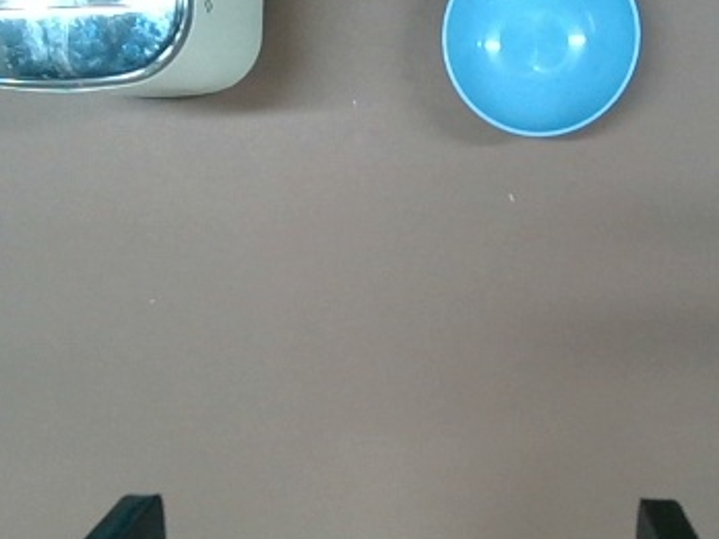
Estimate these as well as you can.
Is the camera more than 50 cm away from the surface at 598,529? Write 1 for yes and 0 for no.
1
Camera distance of the surface at 354,362 in centimeters?
65.0
Distance between the surface at 203,62 and the surface at 94,496 please
Use centimeters.
39.6
What distance is the surface at 689,502 from the camera at in centimeters?
63.4
